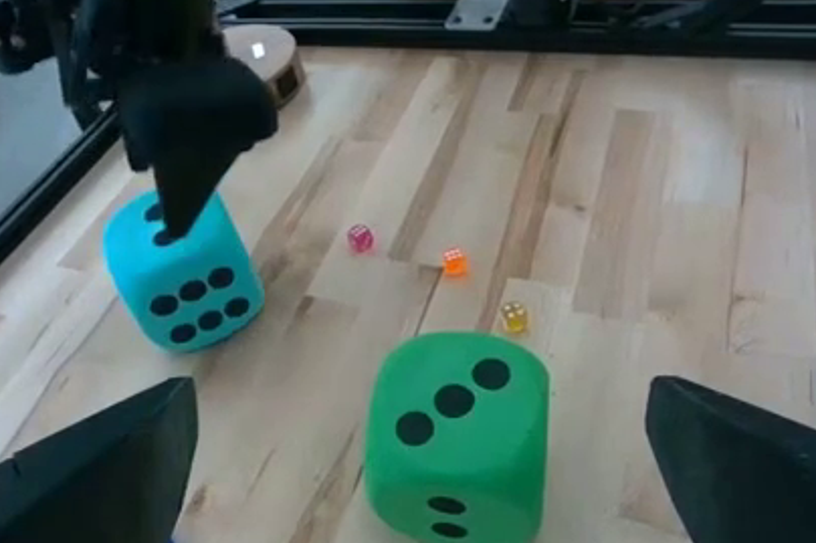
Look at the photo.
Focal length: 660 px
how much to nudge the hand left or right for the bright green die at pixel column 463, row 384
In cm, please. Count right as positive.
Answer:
3.2
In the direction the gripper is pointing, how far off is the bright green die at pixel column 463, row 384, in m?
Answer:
0.163
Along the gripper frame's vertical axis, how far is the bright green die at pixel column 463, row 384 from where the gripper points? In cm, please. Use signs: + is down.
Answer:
8.5
